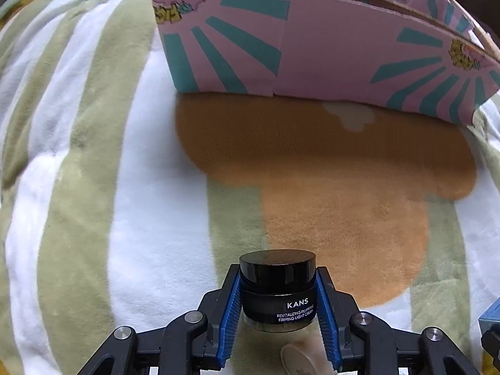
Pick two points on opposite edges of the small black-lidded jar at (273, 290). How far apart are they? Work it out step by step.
True size: about 3.2 cm
Edge pixels: (241, 292), (316, 289)
Size in pixels = sqrt((316 - 241)^2 + (292 - 289)^2) = 75 px
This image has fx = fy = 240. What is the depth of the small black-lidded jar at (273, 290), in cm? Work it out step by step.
Depth = focal length * true size / size in pixels = 240 * 3.2 / 75 = 10.2 cm
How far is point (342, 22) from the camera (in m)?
0.117
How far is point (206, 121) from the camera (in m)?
0.168
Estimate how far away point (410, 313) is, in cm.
15.0
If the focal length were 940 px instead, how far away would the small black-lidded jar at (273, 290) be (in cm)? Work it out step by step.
Depth = focal length * true size / size in pixels = 940 * 3.2 / 75 = 40.1 cm
